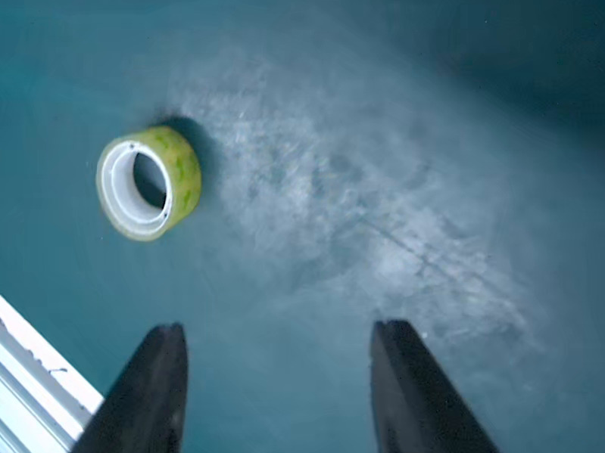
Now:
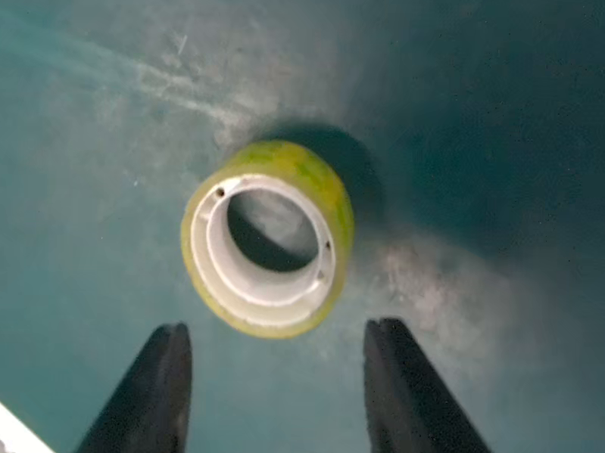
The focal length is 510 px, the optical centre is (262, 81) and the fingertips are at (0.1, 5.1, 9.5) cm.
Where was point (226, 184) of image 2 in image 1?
[118, 148]
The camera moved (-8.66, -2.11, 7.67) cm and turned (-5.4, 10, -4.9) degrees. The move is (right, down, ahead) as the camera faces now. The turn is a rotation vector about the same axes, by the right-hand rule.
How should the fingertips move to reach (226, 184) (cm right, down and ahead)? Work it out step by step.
Match in image 1: (118, 148)
Lens distortion: small
With the camera's turn undone = (118, 148) rotated by (5.4, -10, 4.9) degrees = (14, 85)
Shift in x = 14 − 226 = -212 px
Pixels from centre = 14 − 262 = -248 px
Depth = (focal length × move right − pixels from centre × move ahead) ÷ shift = (510 × (-8.66) − (-248) × 7.67) ÷ (-212) = (-4416.6 − (-1902.16)) ÷ (-212) = -2514.44 ÷ (-212) = 11.9 cm
Right of the camera ≈ -0.9 cm
Down from the camera ≈ 2.2 cm
Offset = (right, down, depth) − fingertips = (-0.9, 2.2, 11.9) − (0.1, 5.1, 9.5) = (-1.0, -2.9, 2.4) cm
Between the fingers? no
